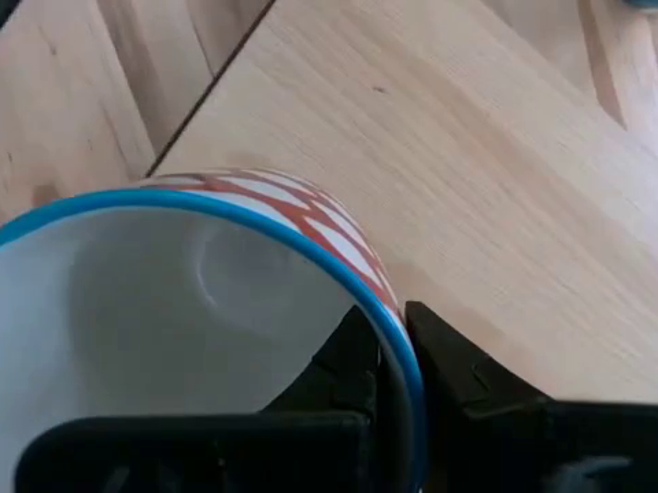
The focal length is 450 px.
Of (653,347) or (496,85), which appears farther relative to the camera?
(653,347)

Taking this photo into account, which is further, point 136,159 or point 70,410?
point 136,159

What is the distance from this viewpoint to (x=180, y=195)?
7.5 cm

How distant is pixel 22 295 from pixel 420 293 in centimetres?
17.7

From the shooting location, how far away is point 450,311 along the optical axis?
0.235 m

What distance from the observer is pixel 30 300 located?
4.03 inches

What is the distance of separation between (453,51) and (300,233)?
0.182m

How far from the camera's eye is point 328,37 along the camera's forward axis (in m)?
0.212

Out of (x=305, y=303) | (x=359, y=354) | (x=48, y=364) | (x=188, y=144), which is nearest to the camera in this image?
(x=359, y=354)

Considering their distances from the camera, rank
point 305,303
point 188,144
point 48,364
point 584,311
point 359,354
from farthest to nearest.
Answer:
point 584,311, point 188,144, point 305,303, point 48,364, point 359,354

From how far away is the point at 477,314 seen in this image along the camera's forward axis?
237 millimetres

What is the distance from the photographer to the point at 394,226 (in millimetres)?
226

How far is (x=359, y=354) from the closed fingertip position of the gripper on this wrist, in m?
0.034

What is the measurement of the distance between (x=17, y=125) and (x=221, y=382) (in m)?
0.205

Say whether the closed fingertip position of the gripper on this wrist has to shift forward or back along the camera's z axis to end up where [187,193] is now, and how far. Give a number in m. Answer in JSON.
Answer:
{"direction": "back", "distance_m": 0.033}

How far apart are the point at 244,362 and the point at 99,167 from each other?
16.9 centimetres

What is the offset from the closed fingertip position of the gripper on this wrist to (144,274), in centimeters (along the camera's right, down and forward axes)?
(-7.0, -1.0, 2.5)

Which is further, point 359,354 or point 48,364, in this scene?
point 48,364

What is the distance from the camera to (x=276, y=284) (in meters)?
0.156

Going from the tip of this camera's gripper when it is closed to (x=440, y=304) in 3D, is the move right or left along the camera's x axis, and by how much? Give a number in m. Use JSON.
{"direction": "right", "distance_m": 0.045}

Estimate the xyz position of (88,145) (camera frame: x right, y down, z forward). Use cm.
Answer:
(-13.4, -5.6, 25.0)

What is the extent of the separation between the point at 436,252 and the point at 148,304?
14.7cm

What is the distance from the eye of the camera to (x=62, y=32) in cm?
24.1

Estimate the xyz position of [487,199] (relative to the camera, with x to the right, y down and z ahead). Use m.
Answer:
(0.083, -0.025, 0.228)

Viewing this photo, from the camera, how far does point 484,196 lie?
8.97 inches

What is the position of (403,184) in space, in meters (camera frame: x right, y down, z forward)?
(0.038, -0.032, 0.224)
